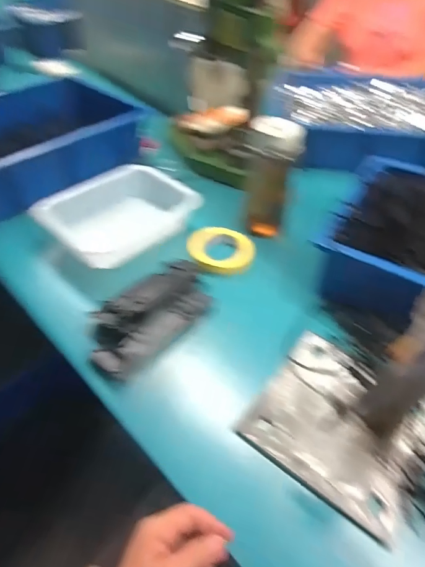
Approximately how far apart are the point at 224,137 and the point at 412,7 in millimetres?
817

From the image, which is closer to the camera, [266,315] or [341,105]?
[266,315]

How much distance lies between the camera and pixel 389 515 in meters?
0.421

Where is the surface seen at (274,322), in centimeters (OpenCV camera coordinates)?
(9.2, 5.8, 59.8)

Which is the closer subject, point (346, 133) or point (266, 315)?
point (266, 315)

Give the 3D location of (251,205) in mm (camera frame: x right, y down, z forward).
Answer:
(73, -145, 736)

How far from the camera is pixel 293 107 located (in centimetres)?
91.7

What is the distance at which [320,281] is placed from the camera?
2.047 ft

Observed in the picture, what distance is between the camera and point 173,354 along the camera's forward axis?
0.557 metres

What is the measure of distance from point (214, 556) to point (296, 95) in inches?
37.06

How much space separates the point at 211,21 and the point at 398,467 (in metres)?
0.798

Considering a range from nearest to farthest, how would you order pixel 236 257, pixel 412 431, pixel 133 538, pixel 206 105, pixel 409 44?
pixel 133 538 < pixel 412 431 < pixel 236 257 < pixel 206 105 < pixel 409 44

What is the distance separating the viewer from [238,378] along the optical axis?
21.35 inches

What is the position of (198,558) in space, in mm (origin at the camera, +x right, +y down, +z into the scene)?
(-13, 249, 362)

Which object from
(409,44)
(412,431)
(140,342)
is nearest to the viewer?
(412,431)

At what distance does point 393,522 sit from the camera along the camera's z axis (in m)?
0.417

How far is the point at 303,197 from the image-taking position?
29.10 inches

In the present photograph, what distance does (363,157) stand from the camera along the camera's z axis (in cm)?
71.9

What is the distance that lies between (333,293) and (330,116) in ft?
1.628

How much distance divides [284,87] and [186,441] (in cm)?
85.6

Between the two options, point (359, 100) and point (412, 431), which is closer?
point (412, 431)

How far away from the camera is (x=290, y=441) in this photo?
474 mm

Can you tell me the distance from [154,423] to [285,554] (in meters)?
0.199
